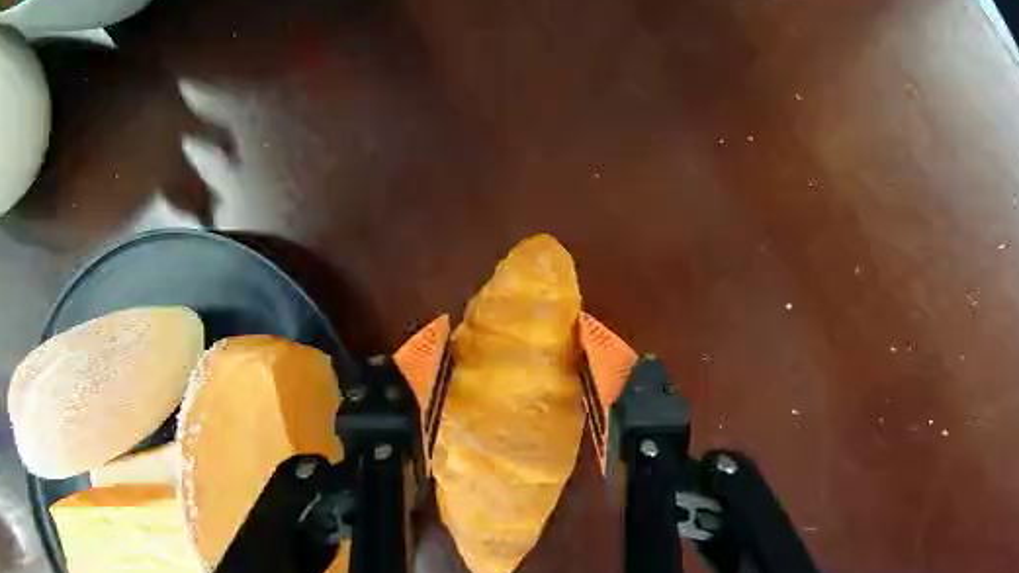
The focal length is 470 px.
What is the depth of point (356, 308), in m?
0.239
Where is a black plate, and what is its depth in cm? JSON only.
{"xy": [210, 268], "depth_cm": 25.4}
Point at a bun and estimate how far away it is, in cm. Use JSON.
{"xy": [104, 392], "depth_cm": 21.8}
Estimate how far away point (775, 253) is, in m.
0.186
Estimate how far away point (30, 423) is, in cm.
22.1
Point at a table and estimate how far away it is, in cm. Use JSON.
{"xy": [769, 343], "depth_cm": 18.6}
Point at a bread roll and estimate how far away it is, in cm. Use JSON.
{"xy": [251, 440], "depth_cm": 18.8}
